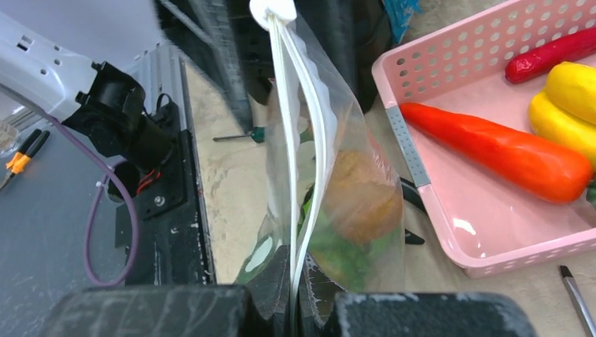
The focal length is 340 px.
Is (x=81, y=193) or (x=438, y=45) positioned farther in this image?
(x=81, y=193)

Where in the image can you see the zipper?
[285, 116]

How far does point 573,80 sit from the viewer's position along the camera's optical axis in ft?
0.869

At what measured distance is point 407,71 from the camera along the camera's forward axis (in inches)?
13.46

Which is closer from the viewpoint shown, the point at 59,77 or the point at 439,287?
the point at 439,287

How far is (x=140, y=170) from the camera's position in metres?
0.488

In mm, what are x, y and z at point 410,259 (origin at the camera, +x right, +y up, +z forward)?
(102, -82, 308)

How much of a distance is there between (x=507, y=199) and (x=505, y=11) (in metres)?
0.168

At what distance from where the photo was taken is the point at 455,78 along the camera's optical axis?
0.359 meters

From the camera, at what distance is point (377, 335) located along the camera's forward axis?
31 millimetres

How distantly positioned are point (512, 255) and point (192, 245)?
333 mm

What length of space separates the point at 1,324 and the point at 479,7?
0.764 meters

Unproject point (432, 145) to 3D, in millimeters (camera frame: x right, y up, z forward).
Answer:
(138, 23, 349)

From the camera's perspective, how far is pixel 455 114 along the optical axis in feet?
1.065

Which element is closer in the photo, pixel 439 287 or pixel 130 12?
pixel 439 287

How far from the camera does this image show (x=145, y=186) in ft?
1.588

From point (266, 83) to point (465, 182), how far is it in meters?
0.251

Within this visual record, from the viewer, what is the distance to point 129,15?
62.9 cm
